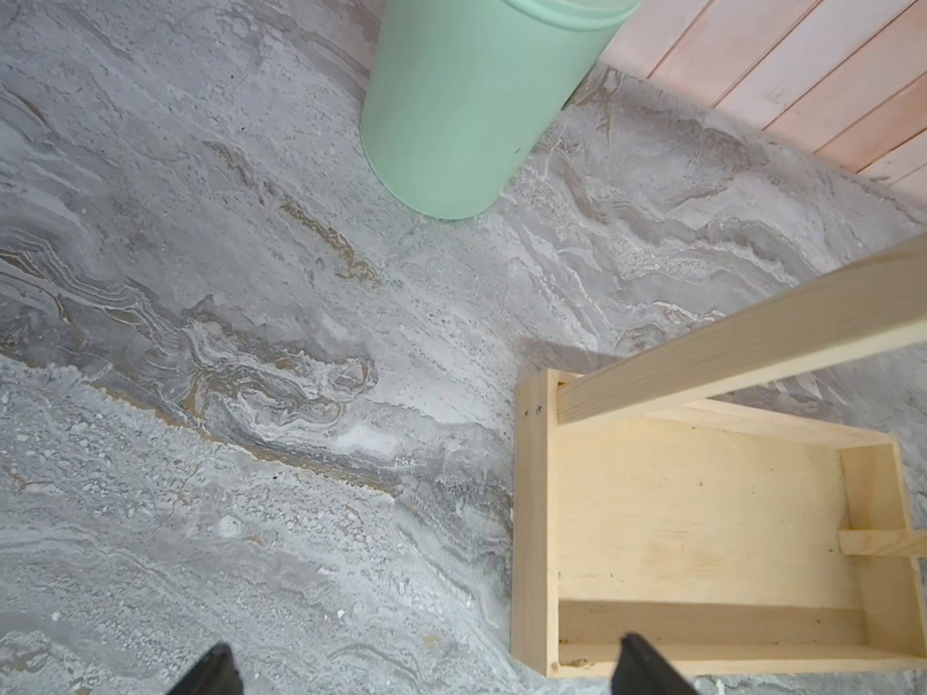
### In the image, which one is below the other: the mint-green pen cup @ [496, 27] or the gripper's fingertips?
In the image, the gripper's fingertips are below the mint-green pen cup @ [496, 27].

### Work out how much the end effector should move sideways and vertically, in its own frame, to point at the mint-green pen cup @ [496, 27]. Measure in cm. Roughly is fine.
Go 3 centimetres to the right and 12 centimetres up.

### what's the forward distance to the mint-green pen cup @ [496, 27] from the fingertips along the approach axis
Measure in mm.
169 millimetres.

